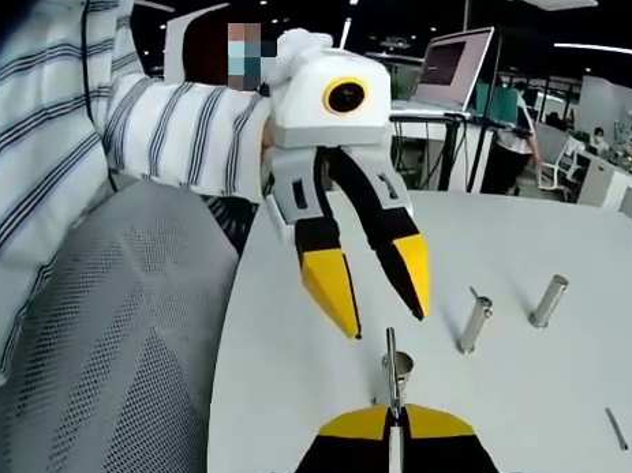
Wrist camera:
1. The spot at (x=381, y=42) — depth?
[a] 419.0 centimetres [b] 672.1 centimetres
[a] 419.0 centimetres
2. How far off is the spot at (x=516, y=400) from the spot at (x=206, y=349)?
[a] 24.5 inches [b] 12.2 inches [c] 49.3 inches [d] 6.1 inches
[b] 12.2 inches
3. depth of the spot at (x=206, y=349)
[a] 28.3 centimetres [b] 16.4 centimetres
[a] 28.3 centimetres
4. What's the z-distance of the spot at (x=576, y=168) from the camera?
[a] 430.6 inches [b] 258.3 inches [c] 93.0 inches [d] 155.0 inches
[c] 93.0 inches
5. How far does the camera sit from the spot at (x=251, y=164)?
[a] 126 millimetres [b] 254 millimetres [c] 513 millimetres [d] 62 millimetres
[b] 254 millimetres
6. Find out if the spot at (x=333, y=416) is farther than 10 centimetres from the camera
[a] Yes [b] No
[a] Yes
